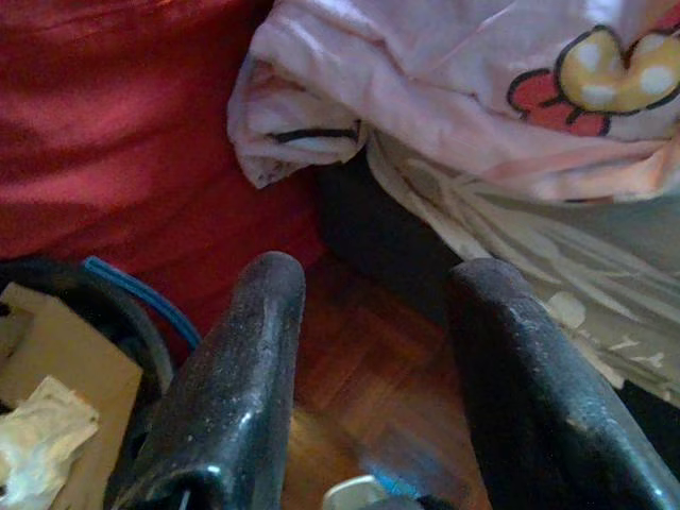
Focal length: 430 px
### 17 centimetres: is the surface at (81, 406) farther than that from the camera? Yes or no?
Yes

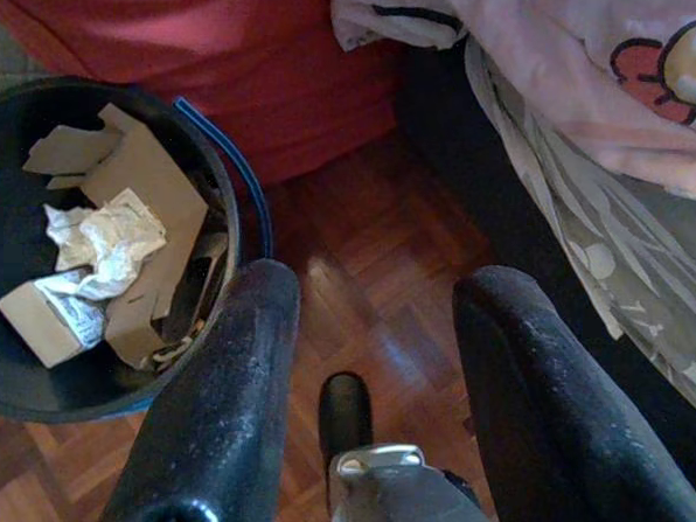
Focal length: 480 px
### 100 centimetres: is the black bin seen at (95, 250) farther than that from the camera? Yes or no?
No

